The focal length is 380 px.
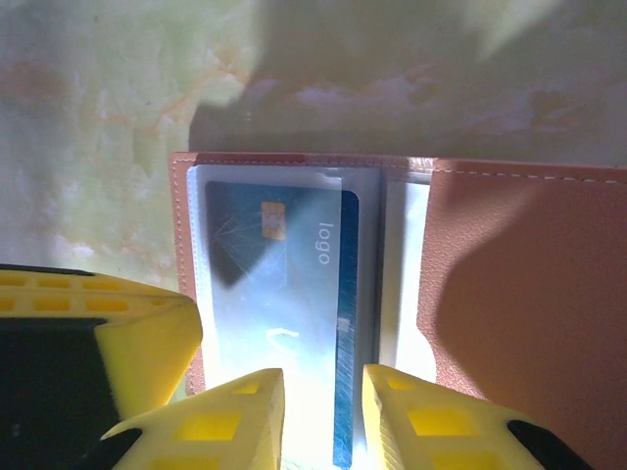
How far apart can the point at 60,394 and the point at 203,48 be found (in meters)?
0.111

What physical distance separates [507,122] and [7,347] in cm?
11.9

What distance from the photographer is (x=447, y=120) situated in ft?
0.317

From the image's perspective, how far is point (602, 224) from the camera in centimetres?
7.8

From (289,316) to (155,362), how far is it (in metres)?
0.039

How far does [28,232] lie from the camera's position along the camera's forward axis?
0.722 feet

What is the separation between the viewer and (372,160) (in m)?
0.107

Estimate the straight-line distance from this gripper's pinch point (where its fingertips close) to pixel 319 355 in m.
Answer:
0.019

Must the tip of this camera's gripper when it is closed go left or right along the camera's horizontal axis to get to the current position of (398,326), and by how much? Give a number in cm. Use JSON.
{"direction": "right", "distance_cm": 2.1}

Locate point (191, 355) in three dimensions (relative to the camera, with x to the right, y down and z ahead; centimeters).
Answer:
(-3.8, 3.7, 11.7)

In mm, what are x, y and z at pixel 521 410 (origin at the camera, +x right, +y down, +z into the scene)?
(51, 44, 94)

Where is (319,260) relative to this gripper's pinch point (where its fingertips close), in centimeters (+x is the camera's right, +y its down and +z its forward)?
(-0.1, -3.0, 1.2)

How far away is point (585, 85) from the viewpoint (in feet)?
0.267

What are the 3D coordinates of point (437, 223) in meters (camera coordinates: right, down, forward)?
(0.030, -0.003, 0.095)

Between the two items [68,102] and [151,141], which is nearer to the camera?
[151,141]

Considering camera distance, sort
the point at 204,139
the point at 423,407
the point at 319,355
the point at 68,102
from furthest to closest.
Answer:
the point at 68,102, the point at 204,139, the point at 319,355, the point at 423,407

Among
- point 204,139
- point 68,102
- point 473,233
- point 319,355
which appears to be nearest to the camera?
point 473,233

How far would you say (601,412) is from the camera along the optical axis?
0.281 ft

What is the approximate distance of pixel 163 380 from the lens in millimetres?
102

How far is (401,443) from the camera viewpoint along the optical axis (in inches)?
2.30

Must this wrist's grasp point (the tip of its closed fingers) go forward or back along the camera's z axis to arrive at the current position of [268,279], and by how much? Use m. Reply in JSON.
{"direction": "forward", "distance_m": 0.023}

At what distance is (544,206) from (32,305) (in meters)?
0.121

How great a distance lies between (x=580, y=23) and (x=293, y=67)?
0.072 metres

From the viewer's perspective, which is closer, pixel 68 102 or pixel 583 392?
pixel 583 392

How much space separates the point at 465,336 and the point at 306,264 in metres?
0.046

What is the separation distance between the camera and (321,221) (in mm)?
102

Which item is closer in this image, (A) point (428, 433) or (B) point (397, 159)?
(A) point (428, 433)
